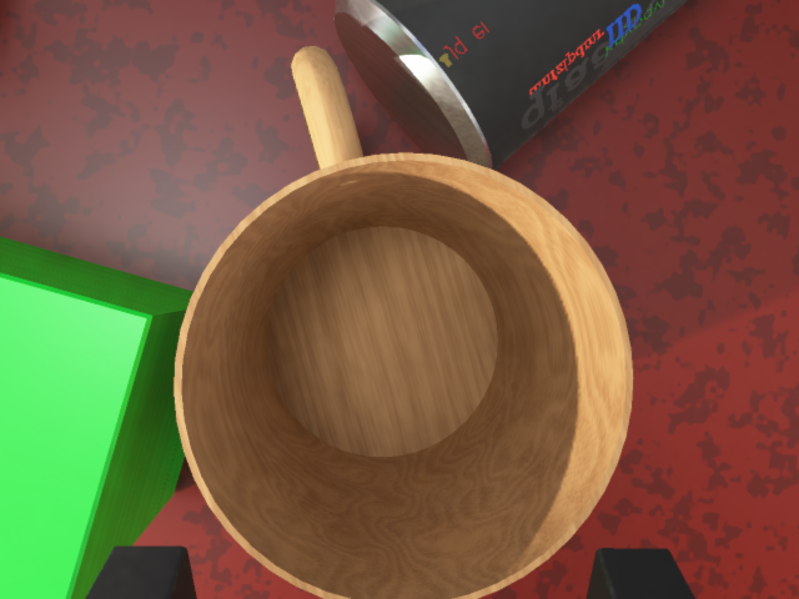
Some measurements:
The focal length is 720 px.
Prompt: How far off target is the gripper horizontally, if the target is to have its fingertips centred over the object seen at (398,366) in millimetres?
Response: 20mm

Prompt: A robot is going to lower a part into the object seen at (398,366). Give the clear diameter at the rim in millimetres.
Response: 88mm

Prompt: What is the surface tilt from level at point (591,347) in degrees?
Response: 87 degrees

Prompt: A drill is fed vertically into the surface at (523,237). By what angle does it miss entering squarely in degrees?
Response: 87 degrees

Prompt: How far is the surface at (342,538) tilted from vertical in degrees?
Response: 3 degrees

